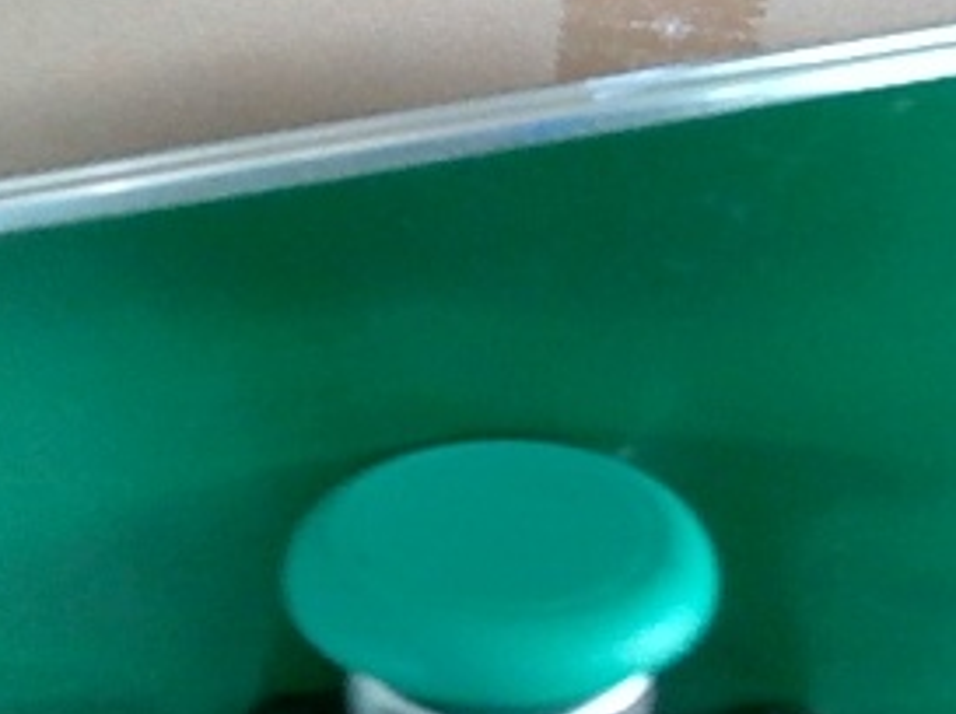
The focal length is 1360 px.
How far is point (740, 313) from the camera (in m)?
0.134
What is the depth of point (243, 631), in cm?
14.1
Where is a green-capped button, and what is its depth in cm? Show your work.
Pixel: (499, 575)
Edge pixels: (285, 581), (716, 581)
Apparent size = 716 - 285 = 431 px
True size: about 3.9 cm
Depth = focal length * true size / apparent size = 1360 * 3.9 / 431 = 12.3 cm
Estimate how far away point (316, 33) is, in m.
0.196
